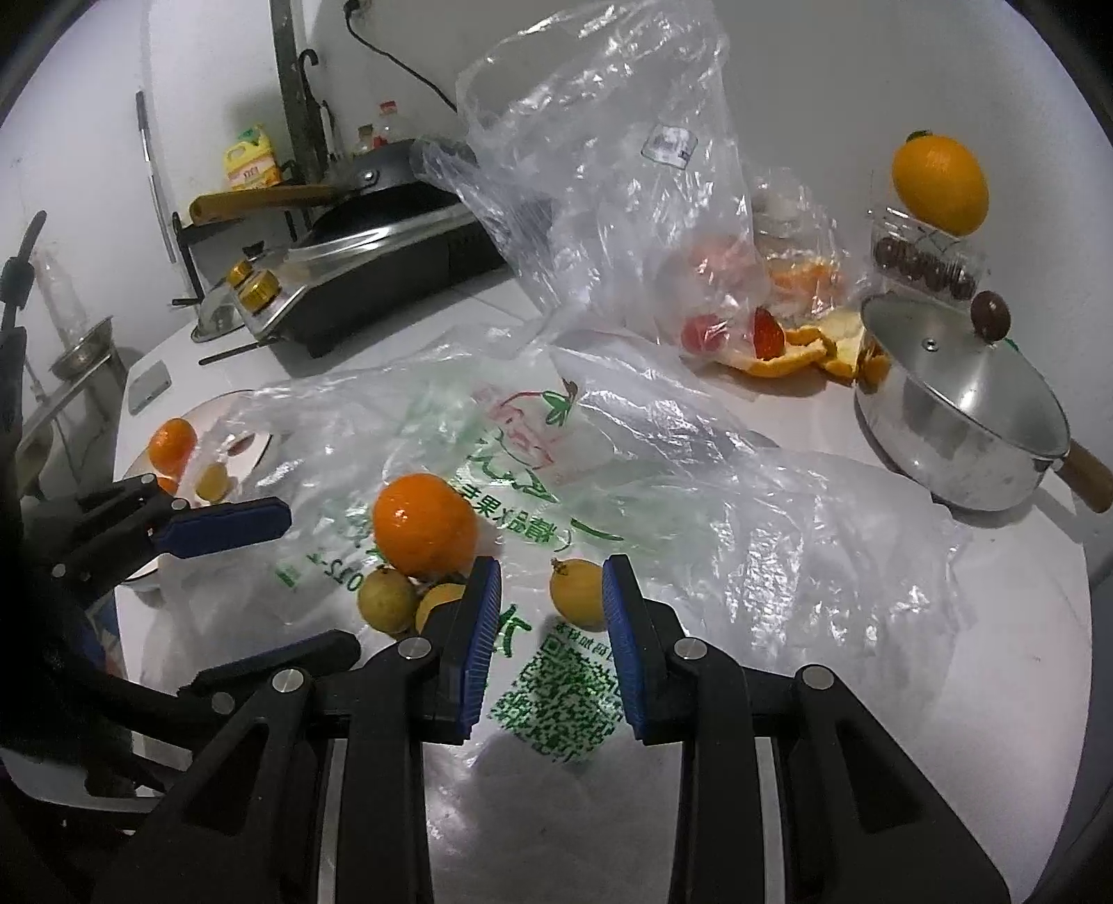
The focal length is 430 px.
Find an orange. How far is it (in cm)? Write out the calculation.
Position in the image: (426, 528)
Endpoints: (416, 473), (433, 578)
Size in pixels = √((433 − 416)² + (578 − 473)²) = 106 px
Actual size ≈ 4.2 cm
Depth = focal length × actual size / size in pixels = 430 × 4.2 / 106 = 17.0 cm
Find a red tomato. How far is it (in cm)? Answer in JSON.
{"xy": [705, 331], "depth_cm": 24.9}
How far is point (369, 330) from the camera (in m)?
0.385
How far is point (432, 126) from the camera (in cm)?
61.9
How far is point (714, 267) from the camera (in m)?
0.235
